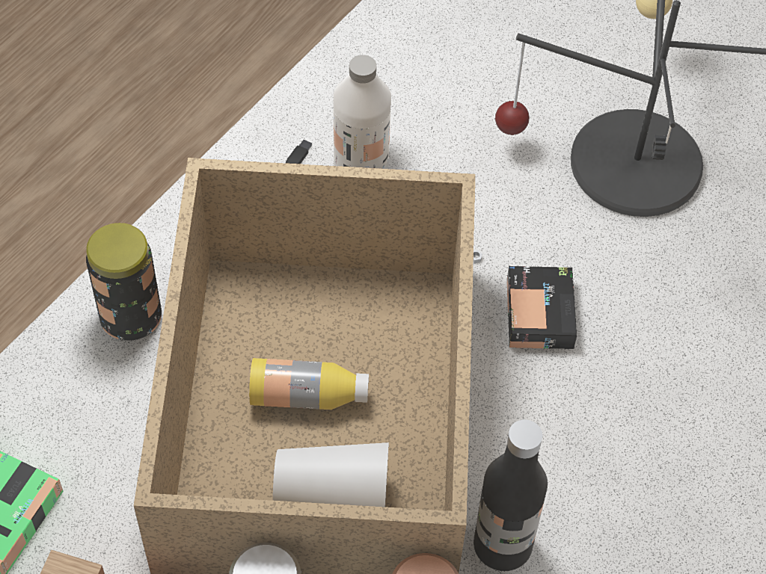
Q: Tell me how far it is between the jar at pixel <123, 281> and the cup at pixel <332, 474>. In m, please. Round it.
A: Around 0.3 metres.
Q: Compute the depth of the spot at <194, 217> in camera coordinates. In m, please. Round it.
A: Around 1.6 metres.
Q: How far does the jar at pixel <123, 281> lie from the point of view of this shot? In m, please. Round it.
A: Around 1.6 metres.
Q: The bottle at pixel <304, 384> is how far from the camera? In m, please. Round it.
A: Around 1.6 metres.
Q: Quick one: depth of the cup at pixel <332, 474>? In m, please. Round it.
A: Around 1.5 metres.
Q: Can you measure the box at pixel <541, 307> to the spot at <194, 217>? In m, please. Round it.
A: Around 0.4 metres.
